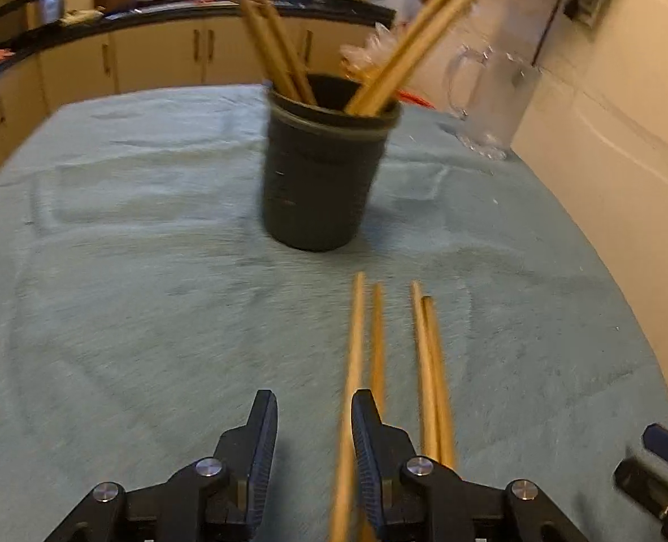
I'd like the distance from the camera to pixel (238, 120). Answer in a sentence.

I'd say 35.3 cm.

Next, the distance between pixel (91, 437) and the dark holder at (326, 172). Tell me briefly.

18.5 cm or so.

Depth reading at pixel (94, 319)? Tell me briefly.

Maybe 16.3 cm.

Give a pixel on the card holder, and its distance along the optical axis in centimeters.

The camera can't see the card holder from here.

